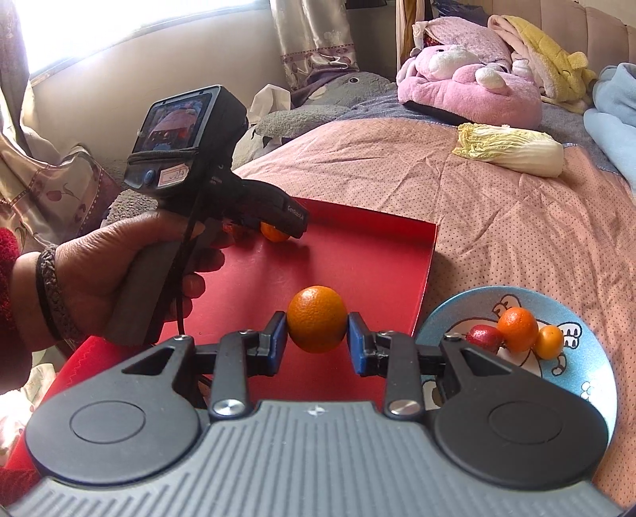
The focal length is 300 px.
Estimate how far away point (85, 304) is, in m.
0.151
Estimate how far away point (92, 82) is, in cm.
75.7
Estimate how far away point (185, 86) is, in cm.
110.4
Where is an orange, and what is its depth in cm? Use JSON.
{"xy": [317, 313], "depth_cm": 13.1}
